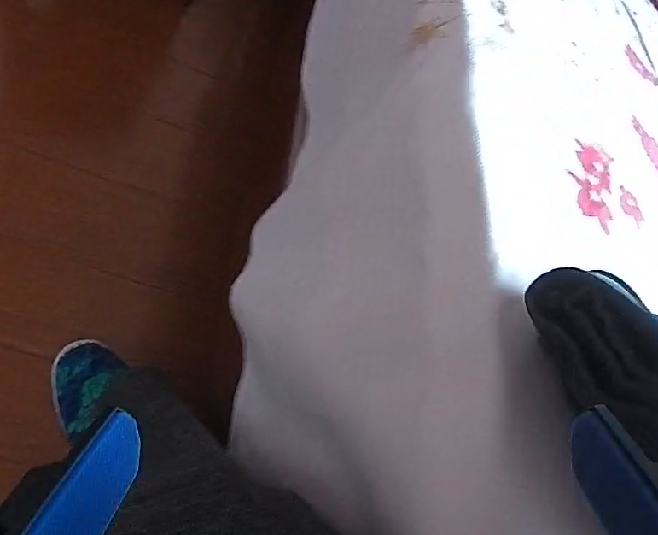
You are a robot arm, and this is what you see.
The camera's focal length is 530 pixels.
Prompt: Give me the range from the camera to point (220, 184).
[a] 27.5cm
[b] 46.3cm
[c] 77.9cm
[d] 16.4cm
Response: [c] 77.9cm

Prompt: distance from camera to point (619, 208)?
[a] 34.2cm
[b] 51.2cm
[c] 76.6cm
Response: [a] 34.2cm

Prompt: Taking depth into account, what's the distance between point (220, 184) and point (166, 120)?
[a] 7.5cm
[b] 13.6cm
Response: [b] 13.6cm

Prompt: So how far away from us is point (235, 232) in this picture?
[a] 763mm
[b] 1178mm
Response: [a] 763mm

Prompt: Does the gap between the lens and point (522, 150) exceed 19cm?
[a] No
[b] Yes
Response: [b] Yes

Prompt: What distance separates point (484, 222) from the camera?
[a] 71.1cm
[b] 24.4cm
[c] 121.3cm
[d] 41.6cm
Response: [b] 24.4cm

